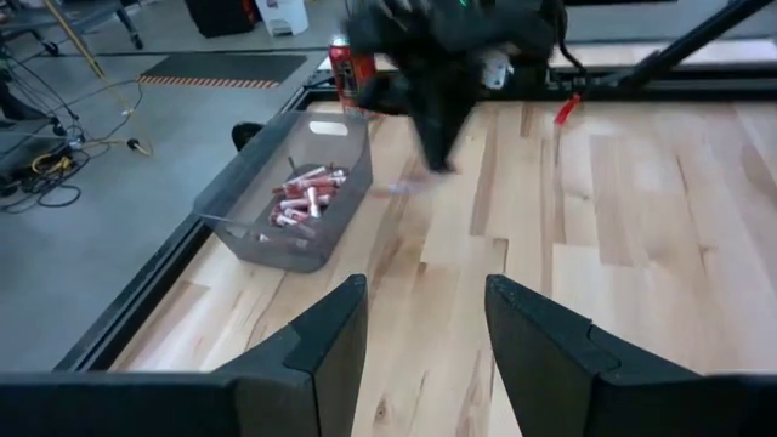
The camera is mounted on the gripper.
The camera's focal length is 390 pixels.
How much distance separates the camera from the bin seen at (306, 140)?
It's about 54.4 cm away.
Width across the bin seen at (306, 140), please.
I'd say 21.8 cm.
